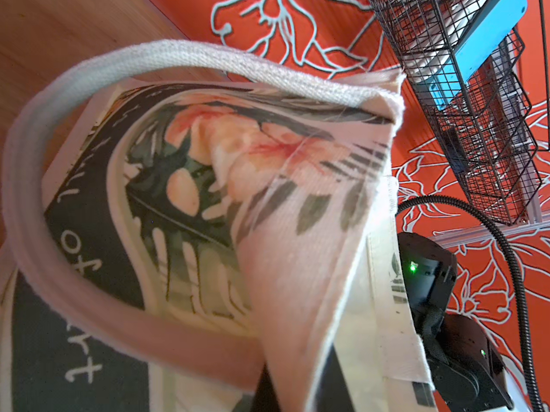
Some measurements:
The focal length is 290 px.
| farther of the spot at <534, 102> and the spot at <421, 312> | spot at <534, 102> |
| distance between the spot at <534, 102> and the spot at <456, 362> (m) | 0.490 |
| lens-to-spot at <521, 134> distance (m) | 0.529 |
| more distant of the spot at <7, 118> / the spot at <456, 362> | spot at <456, 362> |
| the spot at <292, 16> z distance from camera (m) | 0.431 |
